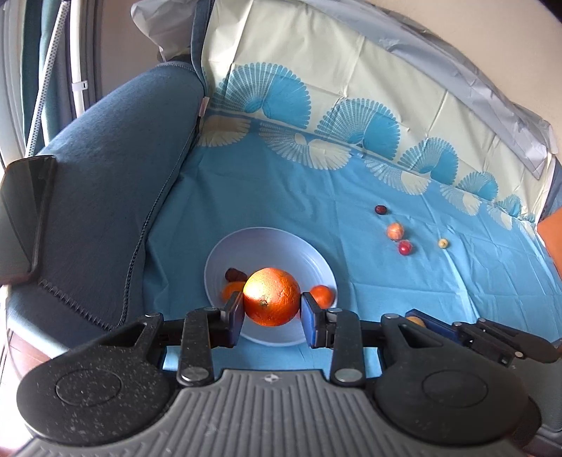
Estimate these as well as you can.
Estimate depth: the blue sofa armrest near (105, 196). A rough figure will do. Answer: Roughly 25 centimetres
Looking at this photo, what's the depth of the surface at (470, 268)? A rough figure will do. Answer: Roughly 54 centimetres
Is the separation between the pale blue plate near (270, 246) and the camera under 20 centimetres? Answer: Nope
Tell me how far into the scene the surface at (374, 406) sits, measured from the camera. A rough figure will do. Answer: Roughly 5 centimetres
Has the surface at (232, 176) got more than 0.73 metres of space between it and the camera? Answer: Nope
